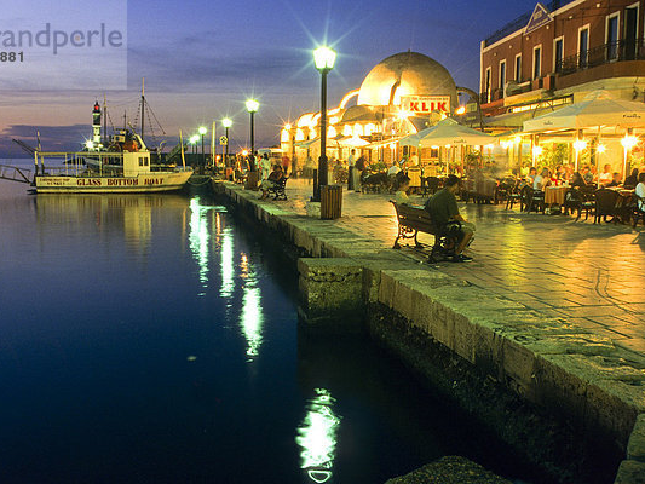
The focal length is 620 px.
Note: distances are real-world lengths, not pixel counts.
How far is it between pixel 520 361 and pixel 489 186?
1361 centimetres

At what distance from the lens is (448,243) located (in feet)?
26.4

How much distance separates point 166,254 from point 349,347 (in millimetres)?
8571

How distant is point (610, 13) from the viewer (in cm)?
2496

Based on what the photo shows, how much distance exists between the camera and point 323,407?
5662 mm

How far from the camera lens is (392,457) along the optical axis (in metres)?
4.73

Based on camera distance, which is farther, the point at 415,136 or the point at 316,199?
the point at 415,136

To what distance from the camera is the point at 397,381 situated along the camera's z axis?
20.1ft

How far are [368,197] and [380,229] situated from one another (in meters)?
9.77

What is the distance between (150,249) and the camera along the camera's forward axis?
15.3 meters

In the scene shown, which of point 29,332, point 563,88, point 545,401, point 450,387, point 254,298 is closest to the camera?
point 545,401

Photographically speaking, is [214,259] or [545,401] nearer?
[545,401]

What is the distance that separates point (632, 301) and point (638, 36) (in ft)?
68.1

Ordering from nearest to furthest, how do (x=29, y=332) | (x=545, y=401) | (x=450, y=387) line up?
(x=545, y=401) < (x=450, y=387) < (x=29, y=332)

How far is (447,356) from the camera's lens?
17.4 feet

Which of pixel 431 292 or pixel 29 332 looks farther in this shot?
pixel 29 332

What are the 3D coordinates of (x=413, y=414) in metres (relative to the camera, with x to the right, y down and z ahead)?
(0.79, 1.51, 5.42)

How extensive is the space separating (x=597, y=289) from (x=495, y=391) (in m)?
2.40

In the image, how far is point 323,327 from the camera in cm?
733

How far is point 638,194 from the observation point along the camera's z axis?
35.3 ft

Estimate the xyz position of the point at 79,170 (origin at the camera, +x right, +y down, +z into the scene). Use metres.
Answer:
(-15.48, -4.58, 39.01)

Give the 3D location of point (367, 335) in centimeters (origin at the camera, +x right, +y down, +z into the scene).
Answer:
(52, 110, 727)

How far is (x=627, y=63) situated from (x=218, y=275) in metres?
15.3
